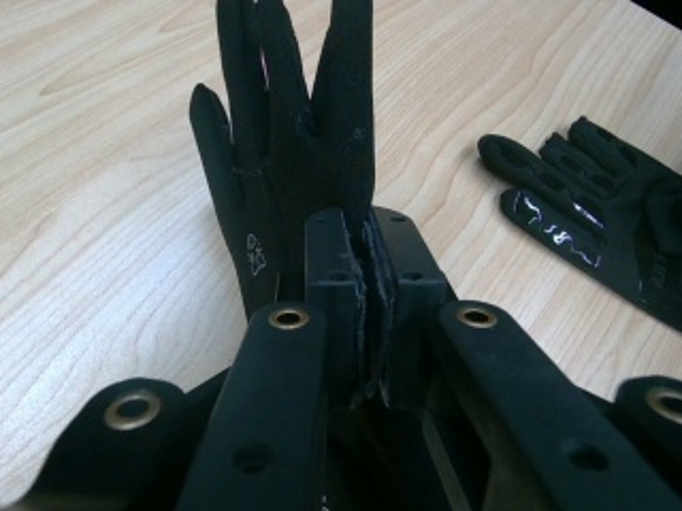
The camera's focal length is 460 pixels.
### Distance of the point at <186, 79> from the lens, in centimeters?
25.2

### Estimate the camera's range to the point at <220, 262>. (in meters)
0.206

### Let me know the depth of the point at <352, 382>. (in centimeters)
9.0

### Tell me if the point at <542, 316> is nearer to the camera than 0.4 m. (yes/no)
yes

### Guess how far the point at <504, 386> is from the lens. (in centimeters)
6.2

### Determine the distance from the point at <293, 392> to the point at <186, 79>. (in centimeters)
23.6

